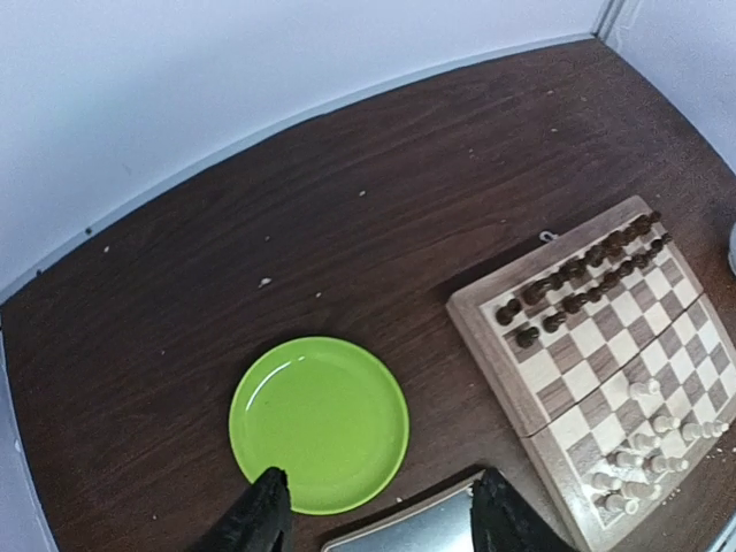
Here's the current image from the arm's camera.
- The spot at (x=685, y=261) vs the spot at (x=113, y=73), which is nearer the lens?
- the spot at (x=113, y=73)
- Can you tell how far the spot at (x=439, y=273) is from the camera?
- around 37.4 centimeters
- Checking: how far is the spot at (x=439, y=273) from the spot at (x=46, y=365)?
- around 45.5 centimeters
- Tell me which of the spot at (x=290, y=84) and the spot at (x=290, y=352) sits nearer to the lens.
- the spot at (x=290, y=352)
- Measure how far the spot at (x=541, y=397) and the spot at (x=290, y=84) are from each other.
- around 43.7 centimeters
